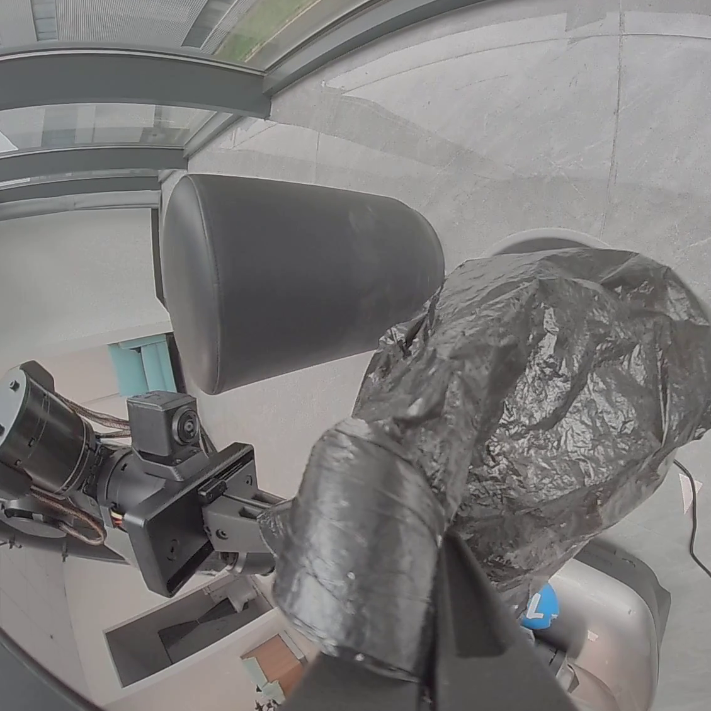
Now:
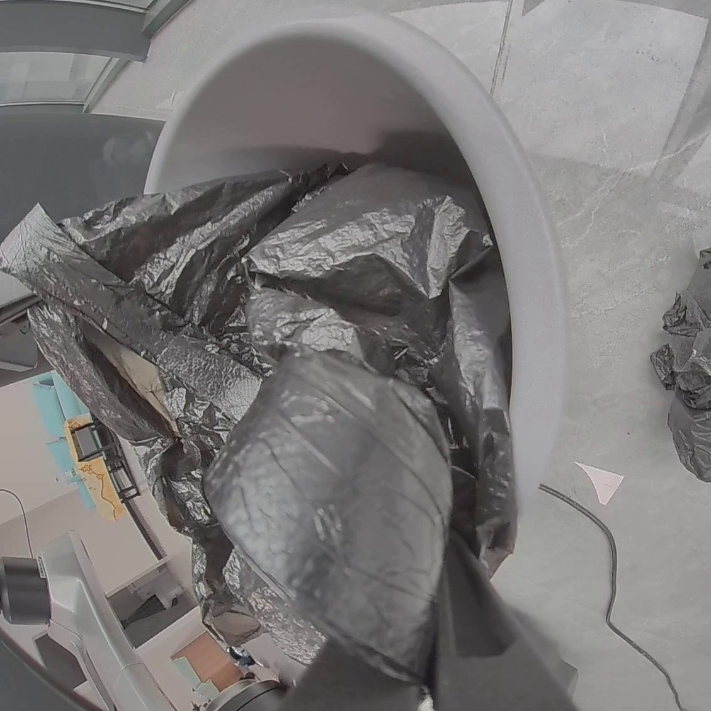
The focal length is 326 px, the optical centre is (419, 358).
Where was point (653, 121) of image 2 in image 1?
[704, 214]
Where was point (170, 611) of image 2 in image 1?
[241, 615]
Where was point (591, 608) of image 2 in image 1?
[679, 542]
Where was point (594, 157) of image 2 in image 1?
[670, 238]
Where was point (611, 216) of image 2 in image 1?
[681, 273]
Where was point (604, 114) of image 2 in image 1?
[675, 211]
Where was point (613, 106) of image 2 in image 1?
[681, 205]
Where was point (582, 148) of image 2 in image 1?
[663, 232]
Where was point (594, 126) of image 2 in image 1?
[670, 218]
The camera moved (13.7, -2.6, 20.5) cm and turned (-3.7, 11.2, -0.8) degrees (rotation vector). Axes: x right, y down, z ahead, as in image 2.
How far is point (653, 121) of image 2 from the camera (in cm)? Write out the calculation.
In image 1: (704, 214)
Lens distortion: too large to triangulate
Estimated depth ~ 19.4 cm
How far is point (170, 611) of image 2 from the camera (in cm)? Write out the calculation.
In image 1: (241, 615)
Lens distortion: too large to triangulate
Estimated depth ~ 321.2 cm
